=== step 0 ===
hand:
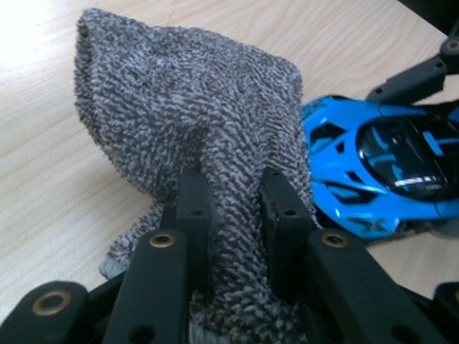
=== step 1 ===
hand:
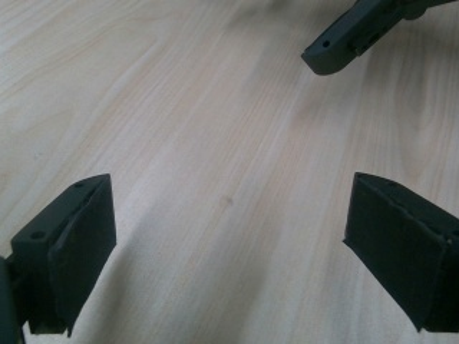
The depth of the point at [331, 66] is 14.9 centimetres.
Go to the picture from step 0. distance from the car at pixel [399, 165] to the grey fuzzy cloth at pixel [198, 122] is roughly 9.3 centimetres
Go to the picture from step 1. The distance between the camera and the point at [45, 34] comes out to 16.7 centimetres.
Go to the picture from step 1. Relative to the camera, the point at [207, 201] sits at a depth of 13.8 centimetres.
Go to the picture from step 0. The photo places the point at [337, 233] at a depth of 7.5 centimetres.
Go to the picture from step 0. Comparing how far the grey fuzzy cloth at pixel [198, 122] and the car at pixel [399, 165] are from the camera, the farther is the car.
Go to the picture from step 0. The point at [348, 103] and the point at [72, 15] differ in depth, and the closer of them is the point at [348, 103].
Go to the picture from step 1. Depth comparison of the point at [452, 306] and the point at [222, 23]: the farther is the point at [222, 23].
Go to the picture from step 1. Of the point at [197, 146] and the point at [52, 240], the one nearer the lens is the point at [52, 240].
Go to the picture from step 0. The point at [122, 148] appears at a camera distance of 9.7 centimetres.
